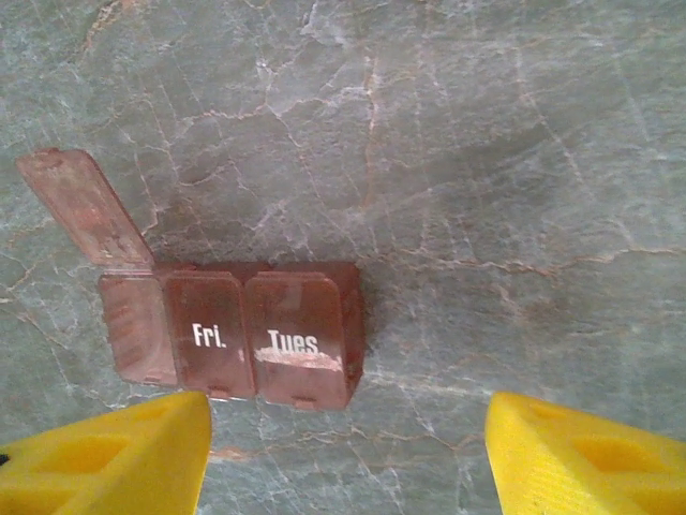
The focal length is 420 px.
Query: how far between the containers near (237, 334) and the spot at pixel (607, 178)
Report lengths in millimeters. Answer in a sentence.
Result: Taking depth into account, the containers near (237, 334) and the spot at pixel (607, 178) are 106 millimeters apart.
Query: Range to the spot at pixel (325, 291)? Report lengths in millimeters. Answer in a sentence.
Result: By my estimate, the spot at pixel (325, 291) is 109 millimeters from the camera.
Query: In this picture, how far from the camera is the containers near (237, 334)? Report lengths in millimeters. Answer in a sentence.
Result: The z-distance from the camera to the containers near (237, 334) is 120 millimeters.
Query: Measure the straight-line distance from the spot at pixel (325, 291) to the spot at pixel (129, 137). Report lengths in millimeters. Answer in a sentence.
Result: The spot at pixel (325, 291) and the spot at pixel (129, 137) sit about 94 millimeters from each other.
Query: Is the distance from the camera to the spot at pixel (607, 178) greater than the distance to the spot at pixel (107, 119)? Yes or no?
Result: No.
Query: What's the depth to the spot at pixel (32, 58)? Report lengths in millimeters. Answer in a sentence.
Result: From the viewpoint of this photo, the spot at pixel (32, 58) is 151 millimeters away.
